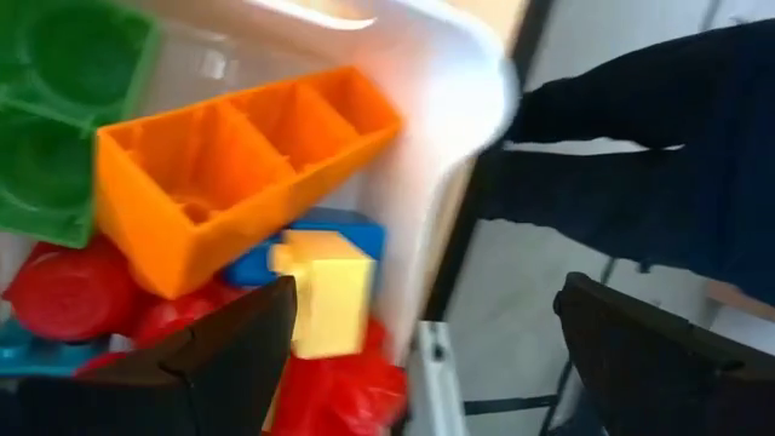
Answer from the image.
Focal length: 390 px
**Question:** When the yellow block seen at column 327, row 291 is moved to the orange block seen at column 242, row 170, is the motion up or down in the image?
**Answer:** up

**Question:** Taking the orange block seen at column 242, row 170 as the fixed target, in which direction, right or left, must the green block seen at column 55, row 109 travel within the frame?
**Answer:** right

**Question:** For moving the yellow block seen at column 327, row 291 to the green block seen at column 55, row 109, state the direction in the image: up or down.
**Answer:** up

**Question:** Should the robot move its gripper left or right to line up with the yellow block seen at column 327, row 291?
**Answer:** left

